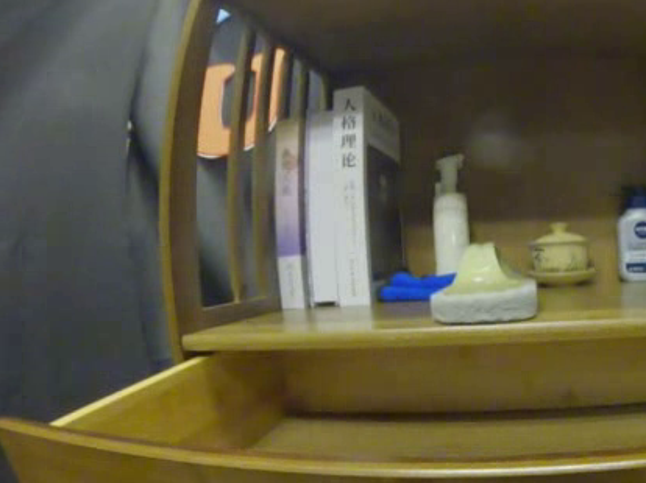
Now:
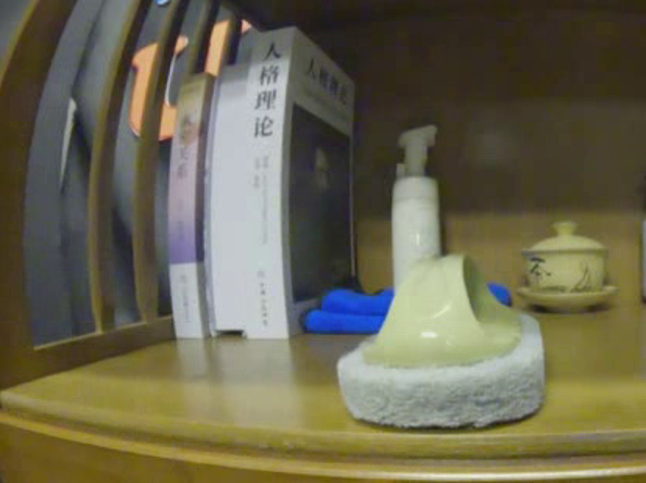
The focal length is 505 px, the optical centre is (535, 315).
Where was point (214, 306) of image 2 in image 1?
[313, 285]
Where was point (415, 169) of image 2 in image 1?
[449, 187]
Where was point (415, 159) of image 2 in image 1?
[449, 179]
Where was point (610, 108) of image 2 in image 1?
[592, 135]
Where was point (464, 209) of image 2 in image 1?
[485, 216]
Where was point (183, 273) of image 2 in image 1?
[289, 263]
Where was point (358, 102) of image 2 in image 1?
[402, 134]
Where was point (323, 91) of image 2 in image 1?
[382, 131]
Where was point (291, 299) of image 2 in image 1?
[371, 279]
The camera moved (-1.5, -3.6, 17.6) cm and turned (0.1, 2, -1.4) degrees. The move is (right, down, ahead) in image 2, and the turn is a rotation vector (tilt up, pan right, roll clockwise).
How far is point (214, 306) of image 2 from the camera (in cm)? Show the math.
Same point in image 1: (313, 285)
Lens distortion: too large to triangulate
Depth by eye ≈ 32.1 cm
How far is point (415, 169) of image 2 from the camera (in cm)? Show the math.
Same point in image 1: (449, 187)
Lens distortion: too large to triangulate
Depth by eye ≈ 44.3 cm
